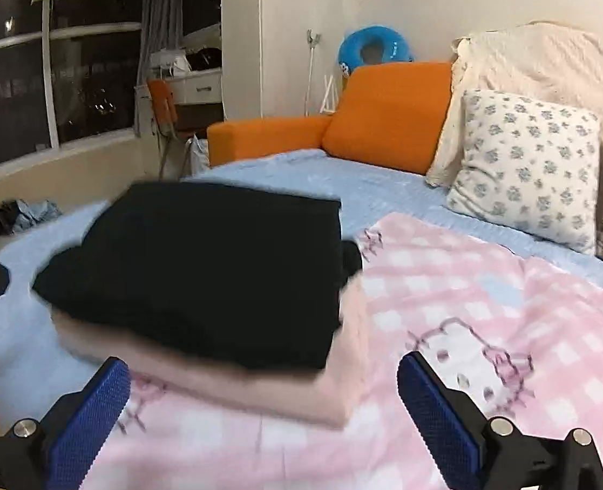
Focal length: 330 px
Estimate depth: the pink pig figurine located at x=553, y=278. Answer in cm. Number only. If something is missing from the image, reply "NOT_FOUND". NOT_FOUND
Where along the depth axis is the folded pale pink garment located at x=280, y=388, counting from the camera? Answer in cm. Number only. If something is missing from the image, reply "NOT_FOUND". 23.6
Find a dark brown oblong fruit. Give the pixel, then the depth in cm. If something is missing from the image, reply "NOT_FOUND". NOT_FOUND
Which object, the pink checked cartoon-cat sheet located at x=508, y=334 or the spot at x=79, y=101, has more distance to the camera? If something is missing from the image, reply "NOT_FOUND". spot at x=79, y=101
